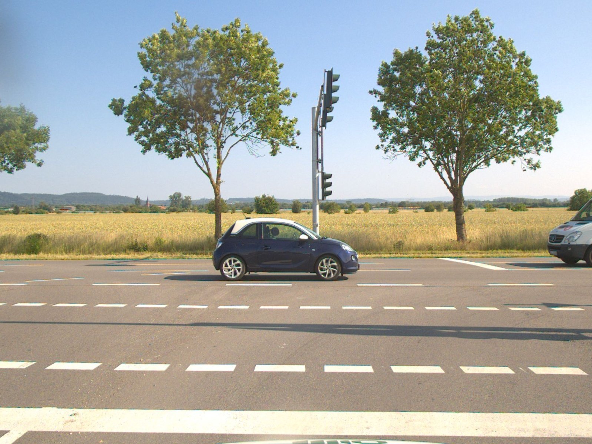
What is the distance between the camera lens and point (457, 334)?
769 cm

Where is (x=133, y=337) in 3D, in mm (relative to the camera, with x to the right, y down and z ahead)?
(-2042, 1380, 7544)

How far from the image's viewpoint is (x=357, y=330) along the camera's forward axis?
7.99 metres

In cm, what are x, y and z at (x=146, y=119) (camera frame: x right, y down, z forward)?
(-763, -499, 3069)

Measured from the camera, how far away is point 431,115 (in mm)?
33752

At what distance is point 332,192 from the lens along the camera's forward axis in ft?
85.1

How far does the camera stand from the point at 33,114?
3684 centimetres

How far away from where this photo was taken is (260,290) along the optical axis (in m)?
12.5

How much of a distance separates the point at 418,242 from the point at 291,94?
11.3m

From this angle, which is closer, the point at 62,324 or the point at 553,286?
the point at 62,324

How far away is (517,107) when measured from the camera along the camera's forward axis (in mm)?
30783

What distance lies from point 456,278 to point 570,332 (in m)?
7.14

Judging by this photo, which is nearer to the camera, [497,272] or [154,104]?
[497,272]

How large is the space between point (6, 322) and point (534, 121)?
30.5m

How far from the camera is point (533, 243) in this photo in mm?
34299

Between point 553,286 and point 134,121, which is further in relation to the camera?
point 134,121

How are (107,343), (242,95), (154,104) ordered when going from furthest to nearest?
(154,104)
(242,95)
(107,343)

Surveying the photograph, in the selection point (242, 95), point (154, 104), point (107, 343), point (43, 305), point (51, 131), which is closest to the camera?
point (107, 343)

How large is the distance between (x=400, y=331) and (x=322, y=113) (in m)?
16.0

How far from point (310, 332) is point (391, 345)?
1.30 m

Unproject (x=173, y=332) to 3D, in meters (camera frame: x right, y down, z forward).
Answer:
(-1.60, 1.38, 7.86)

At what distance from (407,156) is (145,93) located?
1674 cm

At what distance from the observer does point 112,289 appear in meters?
12.7
